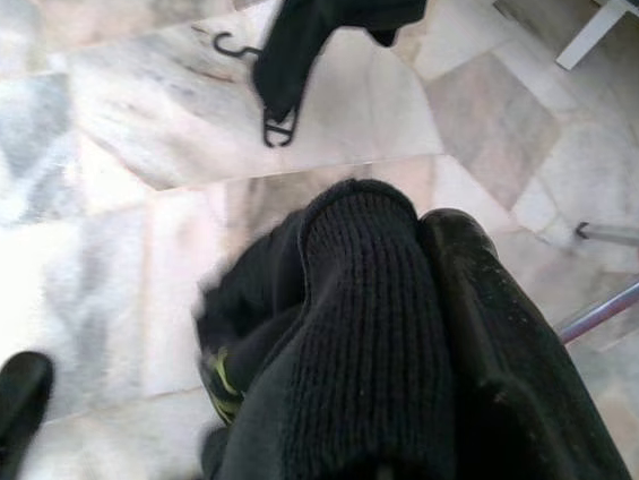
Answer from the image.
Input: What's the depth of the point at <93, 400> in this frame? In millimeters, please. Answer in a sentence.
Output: The point at <93, 400> sits 619 millimeters from the camera.
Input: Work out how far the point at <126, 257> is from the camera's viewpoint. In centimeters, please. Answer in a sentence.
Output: The range from the camera to the point at <126, 257> is 68 centimeters.
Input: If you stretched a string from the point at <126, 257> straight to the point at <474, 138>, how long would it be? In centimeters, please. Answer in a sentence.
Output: The estimated distance from the point at <474, 138> to the point at <126, 257> is 64 centimeters.
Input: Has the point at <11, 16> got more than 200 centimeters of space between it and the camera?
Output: no
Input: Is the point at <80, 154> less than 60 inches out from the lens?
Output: yes
